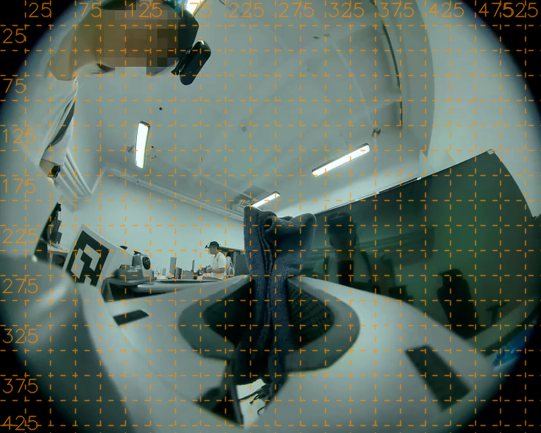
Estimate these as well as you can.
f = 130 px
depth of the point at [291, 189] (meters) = 3.88
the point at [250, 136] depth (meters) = 2.43
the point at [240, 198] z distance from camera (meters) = 4.47
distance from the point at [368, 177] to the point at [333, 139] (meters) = 1.14
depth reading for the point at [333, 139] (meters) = 2.50
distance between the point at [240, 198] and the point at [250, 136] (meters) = 2.38
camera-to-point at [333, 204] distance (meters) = 2.80
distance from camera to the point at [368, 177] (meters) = 2.34
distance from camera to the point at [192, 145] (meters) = 2.40
